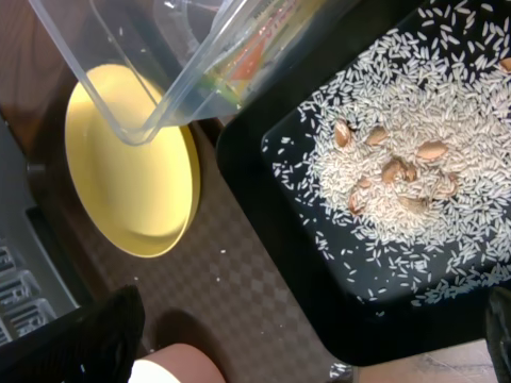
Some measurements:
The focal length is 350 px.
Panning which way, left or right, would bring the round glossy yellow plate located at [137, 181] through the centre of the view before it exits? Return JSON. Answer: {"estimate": "left"}
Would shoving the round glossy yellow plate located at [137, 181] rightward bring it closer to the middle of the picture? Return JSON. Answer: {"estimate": "yes"}
